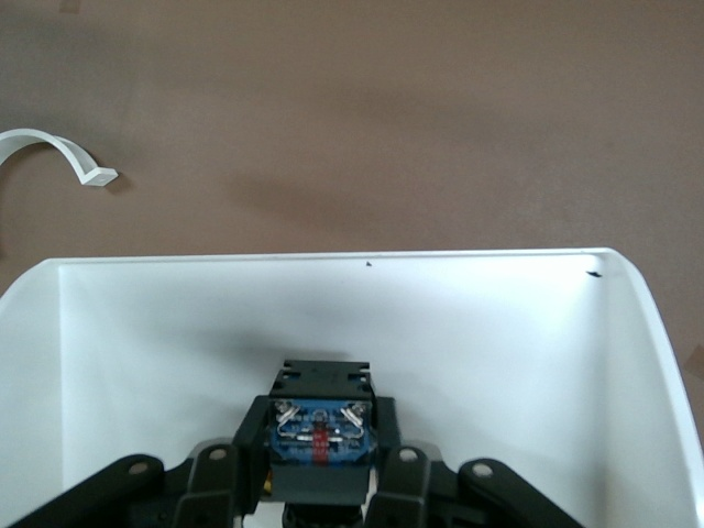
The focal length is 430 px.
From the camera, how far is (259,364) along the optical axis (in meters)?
0.22

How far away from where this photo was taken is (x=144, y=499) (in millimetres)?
102

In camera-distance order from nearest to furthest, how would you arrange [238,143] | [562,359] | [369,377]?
1. [369,377]
2. [562,359]
3. [238,143]

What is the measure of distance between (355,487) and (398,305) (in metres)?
0.10

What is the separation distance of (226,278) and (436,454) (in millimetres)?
138

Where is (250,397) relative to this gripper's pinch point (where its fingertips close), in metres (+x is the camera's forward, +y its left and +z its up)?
(0.064, 0.045, -0.011)

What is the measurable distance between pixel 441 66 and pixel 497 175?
11.1 cm

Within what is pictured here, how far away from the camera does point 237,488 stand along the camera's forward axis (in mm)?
105

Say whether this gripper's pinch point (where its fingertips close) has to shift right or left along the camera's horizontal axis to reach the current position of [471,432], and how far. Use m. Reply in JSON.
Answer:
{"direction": "right", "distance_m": 0.073}

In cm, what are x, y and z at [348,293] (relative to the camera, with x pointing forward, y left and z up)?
(21.8, 0.3, -1.4)

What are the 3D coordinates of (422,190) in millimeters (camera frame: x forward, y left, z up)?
(386, -62, 68)

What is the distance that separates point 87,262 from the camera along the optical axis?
242 mm

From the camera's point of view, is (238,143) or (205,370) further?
(238,143)

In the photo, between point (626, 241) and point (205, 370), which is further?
point (626, 241)

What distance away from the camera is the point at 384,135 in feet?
1.28

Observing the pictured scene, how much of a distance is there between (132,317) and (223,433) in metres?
0.08

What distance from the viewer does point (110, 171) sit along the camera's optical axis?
1.407 ft

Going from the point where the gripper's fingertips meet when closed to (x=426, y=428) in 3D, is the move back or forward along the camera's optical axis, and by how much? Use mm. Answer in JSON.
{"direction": "forward", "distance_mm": 66}

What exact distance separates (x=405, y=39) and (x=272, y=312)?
29.7cm

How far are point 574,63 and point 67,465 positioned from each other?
1.467ft

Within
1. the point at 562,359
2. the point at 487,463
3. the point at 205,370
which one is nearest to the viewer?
the point at 487,463

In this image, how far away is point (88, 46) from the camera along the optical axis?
0.44 m

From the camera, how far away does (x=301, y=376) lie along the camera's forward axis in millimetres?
158

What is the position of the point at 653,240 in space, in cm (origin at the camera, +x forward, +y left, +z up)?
(35.5, -25.2, 2.1)

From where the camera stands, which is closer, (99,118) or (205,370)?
(205,370)

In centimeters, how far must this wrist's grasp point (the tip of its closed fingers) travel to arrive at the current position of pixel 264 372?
6.8

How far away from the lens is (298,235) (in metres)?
0.41
